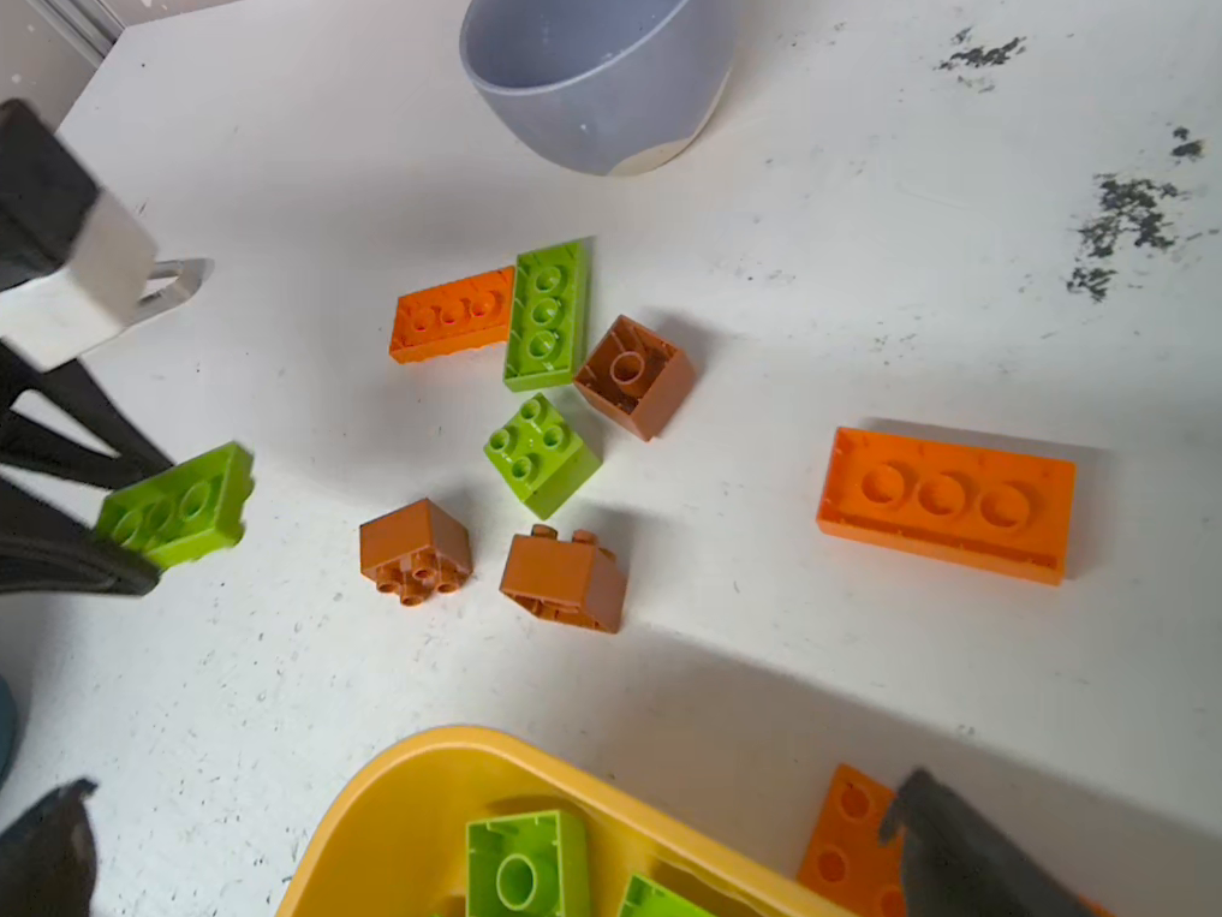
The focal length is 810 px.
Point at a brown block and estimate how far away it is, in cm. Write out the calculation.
Position in the image: (635, 382)
Endpoints: (594, 351), (678, 406)
Size in the image = sqrt((678 - 594)**2 + (406 - 351)**2) = 100 px
True size ~ 3.8 cm
Distance from the camera = focal length * true size / size in the image = 810 * 3.8 / 100 = 30.8 cm
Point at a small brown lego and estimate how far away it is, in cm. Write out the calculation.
Position in the image: (561, 577)
Endpoints: (506, 562), (625, 587)
Size in the image = sqrt((625 - 506)**2 + (587 - 562)**2) = 122 px
True size ~ 4.1 cm
Distance from the camera = focal length * true size / size in the image = 810 * 4.1 / 122 = 27.2 cm
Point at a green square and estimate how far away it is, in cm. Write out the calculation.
Position in the image: (530, 852)
Endpoints: (468, 882), (587, 880)
Size in the image = sqrt((587 - 468)**2 + (882 - 880)**2) = 119 px
True size ~ 3.6 cm
Distance from the camera = focal length * true size / size in the image = 810 * 3.6 / 119 = 24.5 cm
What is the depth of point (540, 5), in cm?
38.3
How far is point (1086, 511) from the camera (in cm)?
23.1
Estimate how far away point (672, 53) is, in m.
0.310
